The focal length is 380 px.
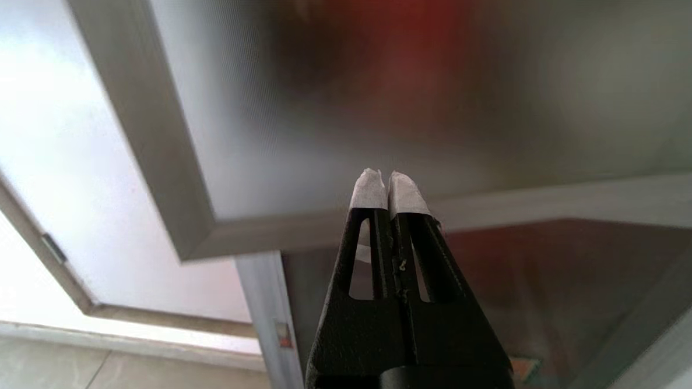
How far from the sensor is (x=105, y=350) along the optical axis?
48.00 inches

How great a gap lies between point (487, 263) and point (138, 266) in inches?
34.65

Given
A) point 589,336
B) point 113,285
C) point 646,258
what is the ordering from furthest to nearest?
point 113,285, point 589,336, point 646,258

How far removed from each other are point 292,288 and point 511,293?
0.30 meters

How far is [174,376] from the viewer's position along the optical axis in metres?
1.16

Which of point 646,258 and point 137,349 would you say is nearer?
point 646,258

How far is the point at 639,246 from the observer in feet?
1.31

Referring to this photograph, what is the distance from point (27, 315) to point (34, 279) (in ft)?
0.83

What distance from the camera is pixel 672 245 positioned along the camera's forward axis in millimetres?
393

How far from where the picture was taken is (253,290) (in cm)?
57.7

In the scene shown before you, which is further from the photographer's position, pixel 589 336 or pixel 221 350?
pixel 221 350

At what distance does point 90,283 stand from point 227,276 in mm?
445

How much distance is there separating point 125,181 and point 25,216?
0.34 metres

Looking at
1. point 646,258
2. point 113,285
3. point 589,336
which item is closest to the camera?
point 646,258

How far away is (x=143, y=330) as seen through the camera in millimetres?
1124

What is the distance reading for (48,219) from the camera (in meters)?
0.90

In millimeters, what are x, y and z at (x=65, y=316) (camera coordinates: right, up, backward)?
(-855, -372, -1146)

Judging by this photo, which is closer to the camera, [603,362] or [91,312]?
[603,362]

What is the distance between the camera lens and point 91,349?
1223mm

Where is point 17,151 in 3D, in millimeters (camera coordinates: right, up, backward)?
(-671, 88, -776)

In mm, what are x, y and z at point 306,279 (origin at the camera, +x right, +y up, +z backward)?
(-56, -122, -540)

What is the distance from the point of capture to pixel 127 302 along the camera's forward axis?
1.10m

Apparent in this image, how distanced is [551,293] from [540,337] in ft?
0.34
